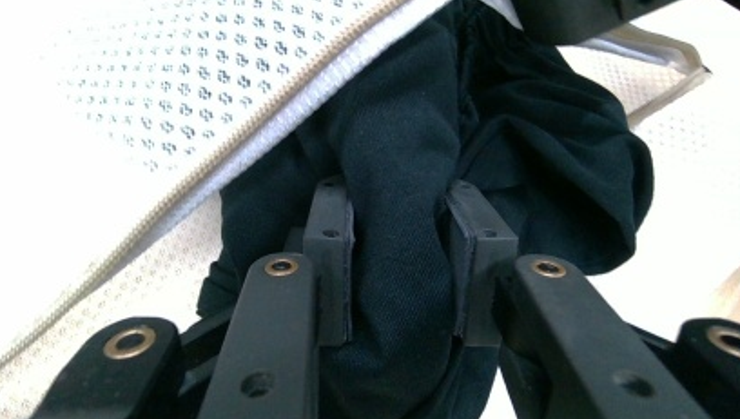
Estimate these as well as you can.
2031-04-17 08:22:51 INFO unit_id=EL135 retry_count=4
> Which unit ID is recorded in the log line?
EL135
> which one is more distant the spot at x=349, y=245 or the spot at x=488, y=126
the spot at x=488, y=126
> Estimate the camera's range to the spot at x=376, y=120. Give it in metres.
0.088 m
> Report the depth value at the spot at x=690, y=263. Give it in metres.
0.168 m
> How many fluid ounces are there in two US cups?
Two US cups contain 16 US fluid ounces.
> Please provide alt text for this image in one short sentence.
Dark fabric lies between the two jaws of a black gripper, beside white mesh material.
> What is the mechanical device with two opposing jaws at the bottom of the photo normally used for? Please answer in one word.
Gripping
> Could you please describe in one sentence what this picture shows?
A close view shows a black two-jawed gripper with a piece of dark cloth between its jaws, surrounded by white perforated material with piped edging.
> What is the depth value of the black garment at pixel x=528, y=146 in metres?
0.120 m
